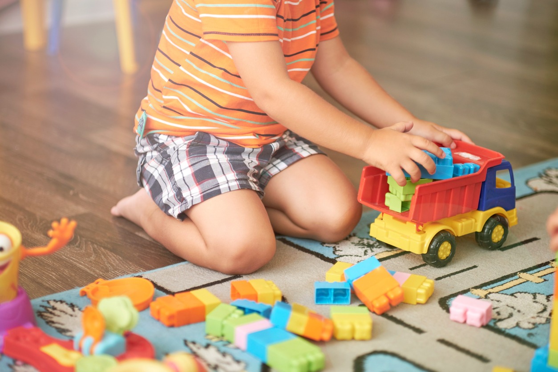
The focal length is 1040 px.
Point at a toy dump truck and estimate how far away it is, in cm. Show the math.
Location: (446, 207)
Opposite edges: (370, 225), (514, 193)
Apparent size = sqrt((514 - 370)^2 + (225 - 193)^2) = 148 px
Real size ≈ 19.8 cm
Depth = focal length * real size / apparent size = 1040 * 19.8 / 148 = 139.1 cm
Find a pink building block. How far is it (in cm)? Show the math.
Location: (471, 310)
Opposite edges: (450, 307), (491, 314)
Apparent size = sqrt((491 - 450)^2 + (314 - 307)^2) = 42 px
Real size ≈ 5.1 cm
Depth = focal length * real size / apparent size = 1040 * 5.1 / 42 = 126.3 cm
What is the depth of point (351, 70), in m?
1.555
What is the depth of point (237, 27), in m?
1.296
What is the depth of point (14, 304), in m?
1.151
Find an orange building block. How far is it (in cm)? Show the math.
Location: (178, 309)
Opposite edges: (149, 309), (204, 309)
Apparent size = 204 - 149 = 55 px
Real size ≈ 6.5 cm
Depth = focal length * real size / apparent size = 1040 * 6.5 / 55 = 122.9 cm
